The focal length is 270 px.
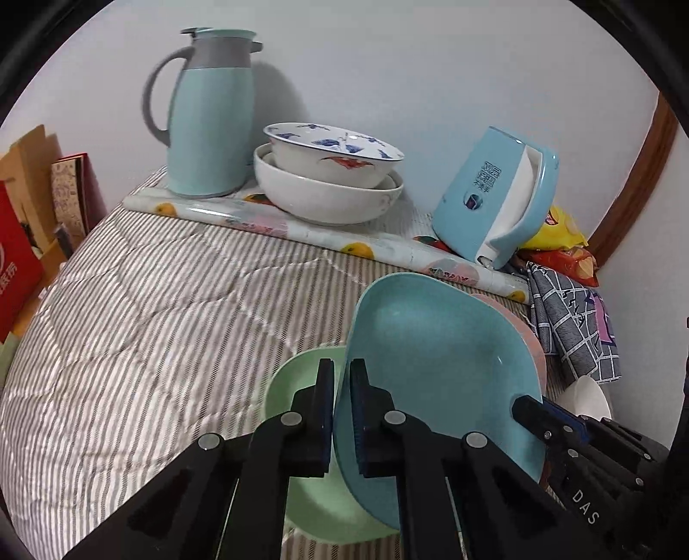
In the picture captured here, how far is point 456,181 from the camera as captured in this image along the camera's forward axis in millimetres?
333

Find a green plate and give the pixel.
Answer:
[297,387]

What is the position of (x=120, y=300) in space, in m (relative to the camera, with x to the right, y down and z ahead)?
(-0.218, 0.001, 0.196)

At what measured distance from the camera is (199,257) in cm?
25.4

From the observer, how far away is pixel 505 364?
167mm

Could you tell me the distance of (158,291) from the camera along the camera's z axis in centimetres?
21.6

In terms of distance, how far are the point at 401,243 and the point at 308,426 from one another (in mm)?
269

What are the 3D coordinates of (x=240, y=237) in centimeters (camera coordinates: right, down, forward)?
(-11.5, -7.2, 28.6)

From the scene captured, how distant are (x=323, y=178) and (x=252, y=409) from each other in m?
0.227

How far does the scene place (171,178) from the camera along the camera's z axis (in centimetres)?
28.7

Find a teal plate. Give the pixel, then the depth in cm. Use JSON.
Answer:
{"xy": [439, 366], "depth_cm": 16.7}

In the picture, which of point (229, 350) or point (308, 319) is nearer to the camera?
point (229, 350)

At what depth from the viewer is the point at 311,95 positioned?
1.046 ft

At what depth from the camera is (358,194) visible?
0.253 meters

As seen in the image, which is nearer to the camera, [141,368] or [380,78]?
[141,368]

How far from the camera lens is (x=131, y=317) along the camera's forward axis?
0.627 feet

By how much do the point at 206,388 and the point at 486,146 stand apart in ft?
1.391

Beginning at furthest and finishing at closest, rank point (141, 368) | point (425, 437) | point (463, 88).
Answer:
point (463, 88)
point (141, 368)
point (425, 437)

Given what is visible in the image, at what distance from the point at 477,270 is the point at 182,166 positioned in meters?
0.413

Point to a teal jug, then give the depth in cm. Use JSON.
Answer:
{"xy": [206, 116], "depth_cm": 23.3}
